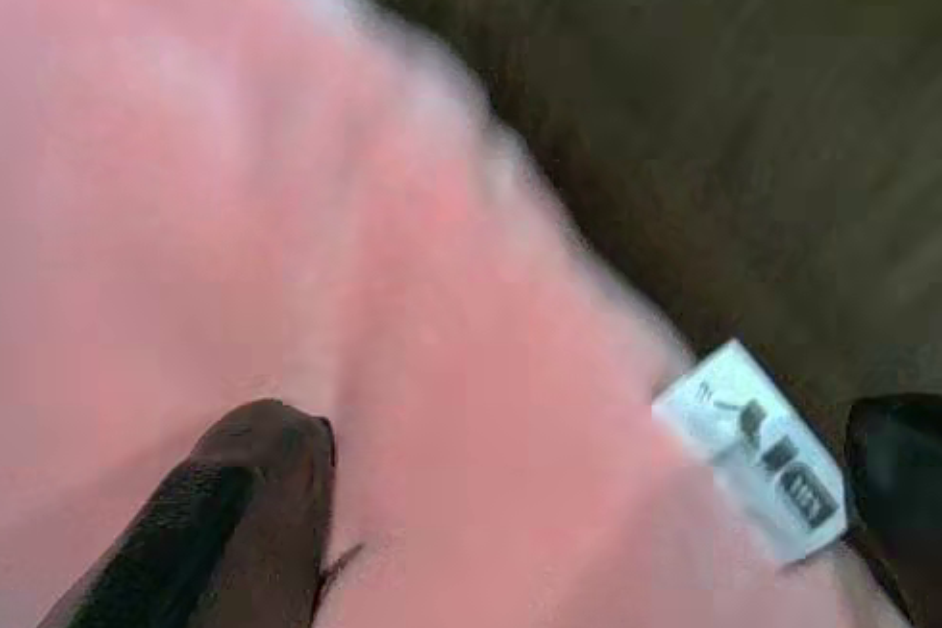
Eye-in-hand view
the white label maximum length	3.0 centimeters
